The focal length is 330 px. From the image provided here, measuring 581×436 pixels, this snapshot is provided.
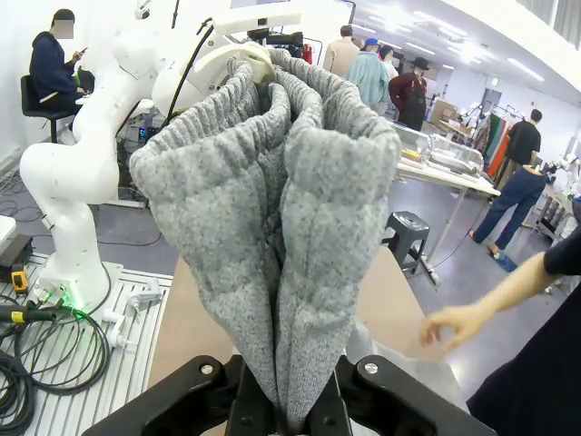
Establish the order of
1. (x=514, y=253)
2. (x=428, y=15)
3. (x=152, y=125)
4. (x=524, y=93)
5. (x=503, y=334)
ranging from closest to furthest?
(x=503, y=334) → (x=152, y=125) → (x=514, y=253) → (x=428, y=15) → (x=524, y=93)

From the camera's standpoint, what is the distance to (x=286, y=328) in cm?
7.5

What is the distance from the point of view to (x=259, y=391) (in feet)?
0.268

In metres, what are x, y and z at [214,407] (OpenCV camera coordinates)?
(-0.023, 0.054, 0.086)

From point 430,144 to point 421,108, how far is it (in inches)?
71.90

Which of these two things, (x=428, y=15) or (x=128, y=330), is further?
(x=428, y=15)

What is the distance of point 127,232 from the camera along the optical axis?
206.5cm

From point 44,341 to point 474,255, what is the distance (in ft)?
10.808

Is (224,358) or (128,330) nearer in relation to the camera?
(224,358)

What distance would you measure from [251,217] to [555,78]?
545.9cm

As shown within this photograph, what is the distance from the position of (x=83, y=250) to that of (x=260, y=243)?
0.737m

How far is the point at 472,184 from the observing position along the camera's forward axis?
1811 mm

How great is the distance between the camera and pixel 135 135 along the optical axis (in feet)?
8.686

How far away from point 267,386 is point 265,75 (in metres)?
0.094

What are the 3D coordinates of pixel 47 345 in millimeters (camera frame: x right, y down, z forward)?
(-536, 266, 549)

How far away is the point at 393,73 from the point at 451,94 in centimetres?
222.1

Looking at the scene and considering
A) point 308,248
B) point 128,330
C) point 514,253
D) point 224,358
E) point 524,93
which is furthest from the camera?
point 524,93

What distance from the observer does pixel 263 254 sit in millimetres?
77

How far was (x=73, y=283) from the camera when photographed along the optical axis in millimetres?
643

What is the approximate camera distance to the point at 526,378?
430 millimetres

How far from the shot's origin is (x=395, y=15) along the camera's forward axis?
4.166 metres

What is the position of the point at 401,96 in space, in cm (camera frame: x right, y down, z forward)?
(125.9, -145.6, 339.9)

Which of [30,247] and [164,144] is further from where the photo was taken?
[30,247]
